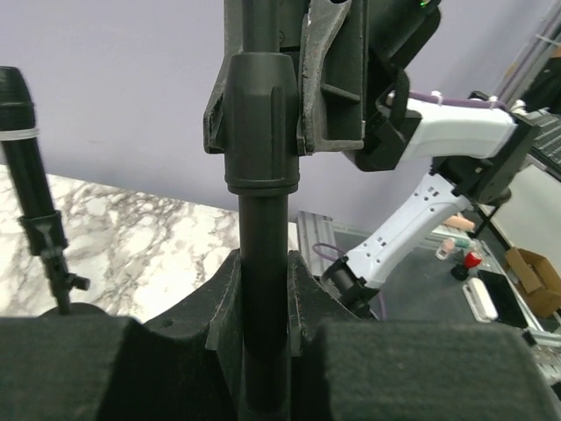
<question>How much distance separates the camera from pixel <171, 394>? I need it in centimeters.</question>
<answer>4.2 cm.</answer>
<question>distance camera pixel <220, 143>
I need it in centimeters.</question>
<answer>11.2 cm.</answer>
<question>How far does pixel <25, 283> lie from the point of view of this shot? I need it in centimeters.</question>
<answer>53.5 cm.</answer>
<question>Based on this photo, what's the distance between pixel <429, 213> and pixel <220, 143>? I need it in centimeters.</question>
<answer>44.0 cm.</answer>
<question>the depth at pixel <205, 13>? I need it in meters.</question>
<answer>0.581 m.</answer>
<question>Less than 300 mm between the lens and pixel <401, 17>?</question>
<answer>Yes.</answer>
